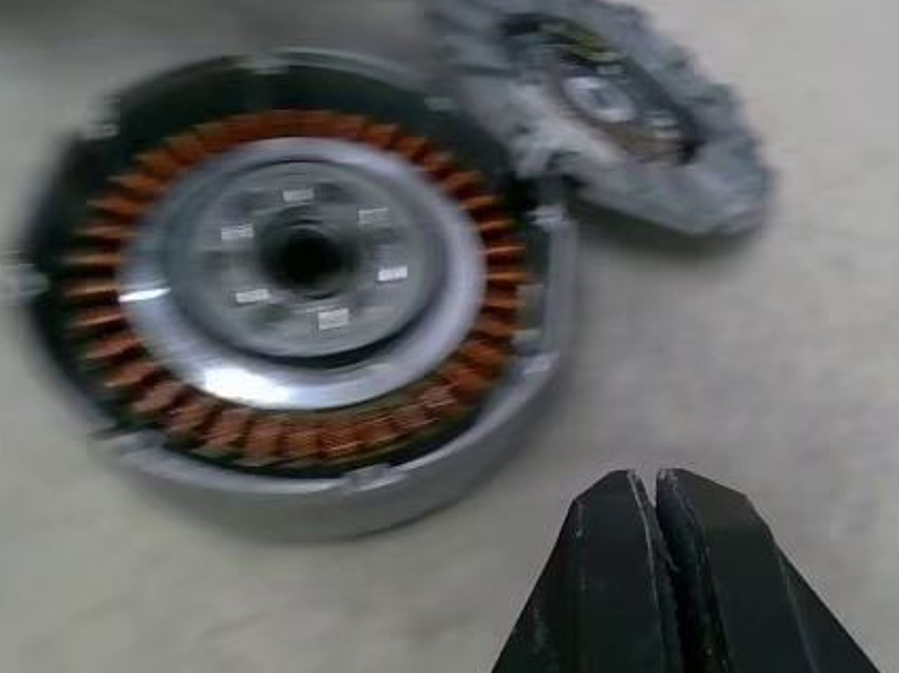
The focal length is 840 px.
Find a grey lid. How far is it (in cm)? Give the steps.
Location: (566, 74)
Opposite edges: (422, 0), (767, 191)
Apparent size = √((767 − 422)² + (191 − 0)²) = 394 px
Physical size ≈ 8.6 cm
Depth = focal length × physical size / apparent size = 840 × 8.6 / 394 = 18.3 cm
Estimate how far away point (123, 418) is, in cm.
12.5
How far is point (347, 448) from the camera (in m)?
0.13
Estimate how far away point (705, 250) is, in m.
0.19
